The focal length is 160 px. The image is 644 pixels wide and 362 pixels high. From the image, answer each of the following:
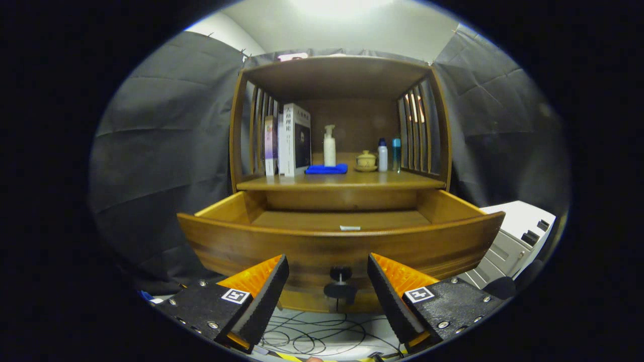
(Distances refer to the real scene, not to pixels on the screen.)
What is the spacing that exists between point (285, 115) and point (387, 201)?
1.446 feet

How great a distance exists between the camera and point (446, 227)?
16.3 centimetres

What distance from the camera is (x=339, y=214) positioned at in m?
0.460

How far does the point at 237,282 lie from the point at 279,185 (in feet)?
0.975

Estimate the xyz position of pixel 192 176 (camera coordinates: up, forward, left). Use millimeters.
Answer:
(72, 718, 767)

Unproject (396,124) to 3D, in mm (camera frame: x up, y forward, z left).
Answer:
(322, 636, -312)

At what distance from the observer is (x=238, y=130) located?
355mm

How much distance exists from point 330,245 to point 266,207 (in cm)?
36.7

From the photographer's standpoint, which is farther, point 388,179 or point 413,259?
point 388,179

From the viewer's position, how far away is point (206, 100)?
2.299 feet

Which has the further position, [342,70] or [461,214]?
[342,70]

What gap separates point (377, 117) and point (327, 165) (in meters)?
0.342

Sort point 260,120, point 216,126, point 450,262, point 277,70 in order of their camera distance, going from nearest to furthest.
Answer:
point 450,262, point 277,70, point 260,120, point 216,126

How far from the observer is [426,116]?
382 millimetres

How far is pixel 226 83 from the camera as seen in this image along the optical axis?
81.4 centimetres

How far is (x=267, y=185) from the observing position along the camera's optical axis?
1.221 feet

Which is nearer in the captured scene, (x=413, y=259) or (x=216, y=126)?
(x=413, y=259)

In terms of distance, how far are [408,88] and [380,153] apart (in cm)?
31.9

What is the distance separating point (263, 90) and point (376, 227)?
0.622 metres

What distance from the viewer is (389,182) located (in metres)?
0.375

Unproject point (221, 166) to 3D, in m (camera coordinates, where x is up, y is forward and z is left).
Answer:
(0.149, 0.870, 0.648)

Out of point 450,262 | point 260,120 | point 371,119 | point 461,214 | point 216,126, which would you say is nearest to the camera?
point 450,262

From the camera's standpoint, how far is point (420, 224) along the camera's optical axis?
373mm
